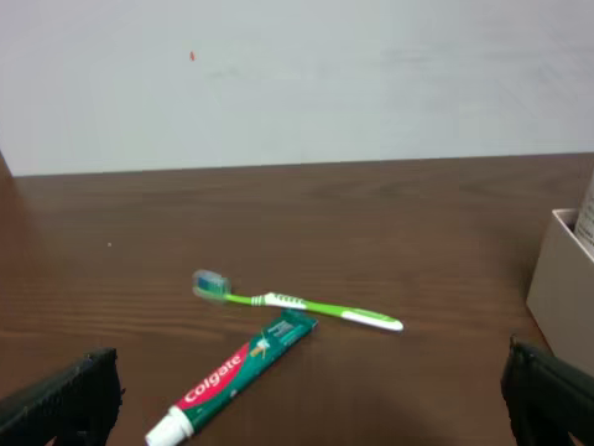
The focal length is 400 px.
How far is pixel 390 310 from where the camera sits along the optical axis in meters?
0.34

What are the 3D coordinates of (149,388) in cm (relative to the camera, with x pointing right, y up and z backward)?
(-11.0, -12.3, -29.8)

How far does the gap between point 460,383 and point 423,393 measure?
0.092ft

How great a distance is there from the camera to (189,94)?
0.58 meters

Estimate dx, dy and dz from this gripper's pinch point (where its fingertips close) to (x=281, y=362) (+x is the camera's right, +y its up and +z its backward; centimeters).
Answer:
(-1.2, -7.3, -21.2)

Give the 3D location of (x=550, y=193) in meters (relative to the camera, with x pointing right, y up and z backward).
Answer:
(0.309, 0.035, -0.481)

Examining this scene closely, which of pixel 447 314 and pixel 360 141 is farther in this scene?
pixel 360 141

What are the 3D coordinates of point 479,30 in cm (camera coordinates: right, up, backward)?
(23.2, 24.5, -50.4)

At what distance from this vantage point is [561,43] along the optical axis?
50.2 cm

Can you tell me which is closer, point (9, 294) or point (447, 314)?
point (447, 314)

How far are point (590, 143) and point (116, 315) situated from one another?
0.65 m

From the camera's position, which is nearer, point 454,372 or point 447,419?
point 447,419

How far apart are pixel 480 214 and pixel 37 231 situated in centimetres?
54.8

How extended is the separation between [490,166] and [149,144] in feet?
1.68

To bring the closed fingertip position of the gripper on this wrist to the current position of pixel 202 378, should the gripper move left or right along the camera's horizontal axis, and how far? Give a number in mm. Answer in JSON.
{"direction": "left", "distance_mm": 71}

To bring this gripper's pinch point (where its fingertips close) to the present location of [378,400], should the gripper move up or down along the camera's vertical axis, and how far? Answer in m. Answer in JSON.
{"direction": "down", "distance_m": 0.087}

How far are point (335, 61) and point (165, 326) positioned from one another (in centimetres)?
39.8

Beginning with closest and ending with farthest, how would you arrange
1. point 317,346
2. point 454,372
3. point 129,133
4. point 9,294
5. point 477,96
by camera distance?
point 454,372 → point 317,346 → point 9,294 → point 477,96 → point 129,133

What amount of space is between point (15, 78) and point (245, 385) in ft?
1.95

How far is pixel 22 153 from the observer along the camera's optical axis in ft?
2.18

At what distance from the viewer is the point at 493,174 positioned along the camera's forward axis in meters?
0.54

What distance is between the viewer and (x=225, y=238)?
464 millimetres

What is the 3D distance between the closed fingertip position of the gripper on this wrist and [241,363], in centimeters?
20.6

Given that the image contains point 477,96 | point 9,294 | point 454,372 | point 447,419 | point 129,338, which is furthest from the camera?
point 477,96

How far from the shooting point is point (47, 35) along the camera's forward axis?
560mm

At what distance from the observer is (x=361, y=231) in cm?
45.1

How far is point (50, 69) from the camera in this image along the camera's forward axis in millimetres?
585
